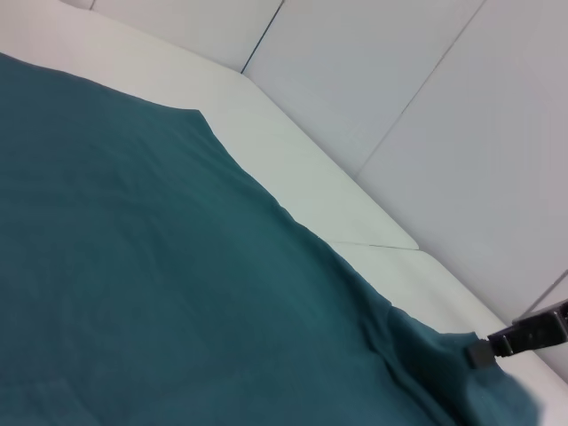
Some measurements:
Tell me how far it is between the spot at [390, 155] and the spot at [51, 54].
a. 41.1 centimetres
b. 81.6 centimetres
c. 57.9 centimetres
c
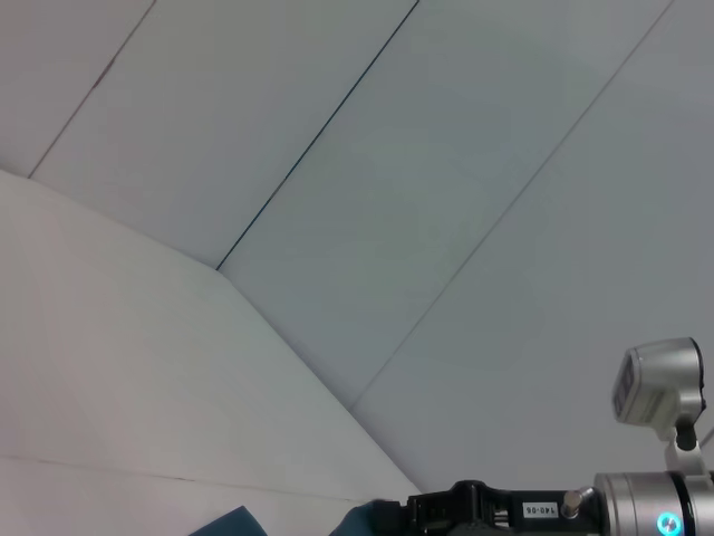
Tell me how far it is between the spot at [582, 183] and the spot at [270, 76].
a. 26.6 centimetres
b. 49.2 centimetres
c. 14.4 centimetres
b
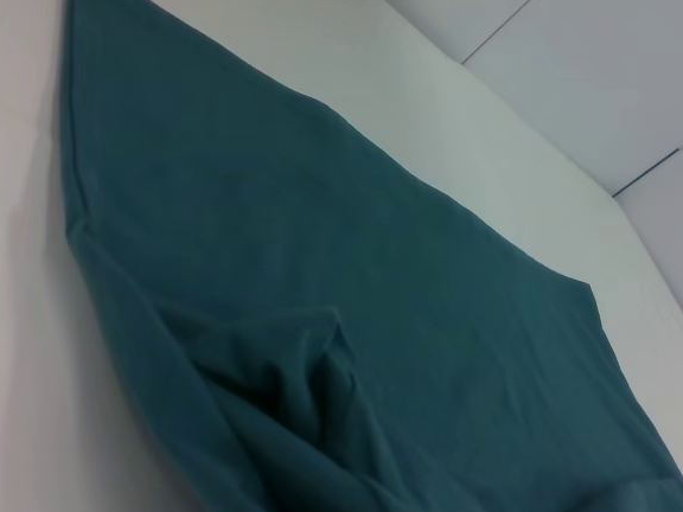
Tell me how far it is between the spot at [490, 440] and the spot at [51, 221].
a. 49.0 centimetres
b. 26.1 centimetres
b
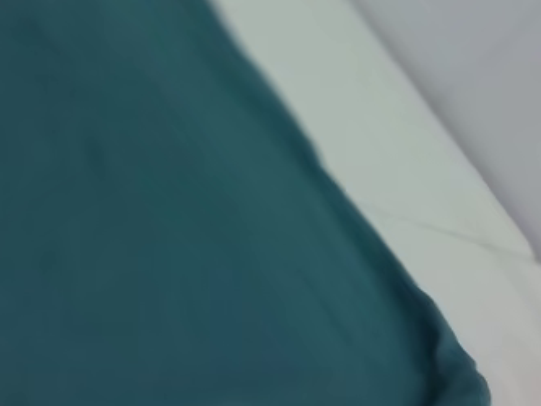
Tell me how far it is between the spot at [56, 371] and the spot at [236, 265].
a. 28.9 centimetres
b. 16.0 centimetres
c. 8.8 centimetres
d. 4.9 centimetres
b
